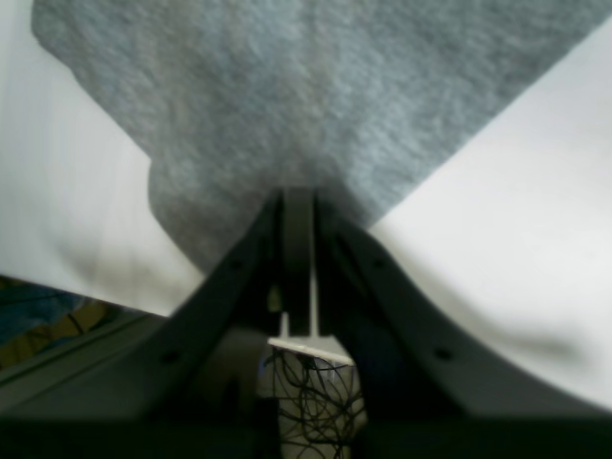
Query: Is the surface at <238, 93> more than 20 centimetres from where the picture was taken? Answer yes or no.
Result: No
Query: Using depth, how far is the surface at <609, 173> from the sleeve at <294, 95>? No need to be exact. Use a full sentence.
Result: The estimated distance from the sleeve at <294, 95> to the surface at <609, 173> is 9 centimetres.
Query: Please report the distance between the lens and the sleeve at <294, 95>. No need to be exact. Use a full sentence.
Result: Relative to the camera, the sleeve at <294, 95> sits at a depth of 11 centimetres.
